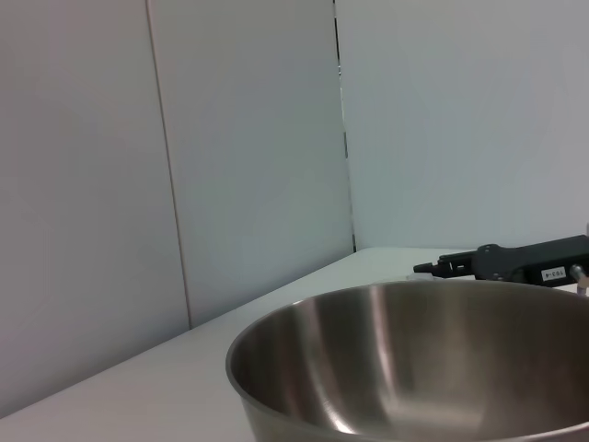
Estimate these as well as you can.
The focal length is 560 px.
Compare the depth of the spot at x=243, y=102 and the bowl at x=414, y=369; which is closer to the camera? The bowl at x=414, y=369 is the nearer one.
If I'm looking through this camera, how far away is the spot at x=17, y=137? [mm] Maybe 490 millimeters.
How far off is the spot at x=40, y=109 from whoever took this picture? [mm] Approximately 507 millimeters.
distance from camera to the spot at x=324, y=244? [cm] Approximately 88.2 centimeters.
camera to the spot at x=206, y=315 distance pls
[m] Its depth is about 0.669 meters.
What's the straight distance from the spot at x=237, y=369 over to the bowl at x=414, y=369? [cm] approx 15.3 centimeters
